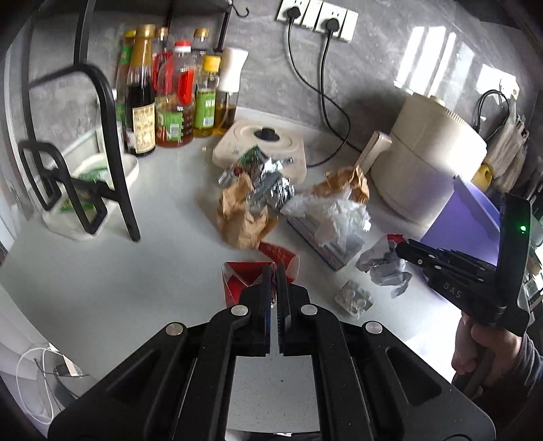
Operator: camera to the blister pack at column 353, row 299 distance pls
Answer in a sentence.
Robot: It's 21.4 centimeters away.
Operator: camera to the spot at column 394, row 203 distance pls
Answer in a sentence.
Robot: It's 38.7 centimeters away.
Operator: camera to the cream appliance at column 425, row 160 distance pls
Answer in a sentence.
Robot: It's 30.5 centimeters away.
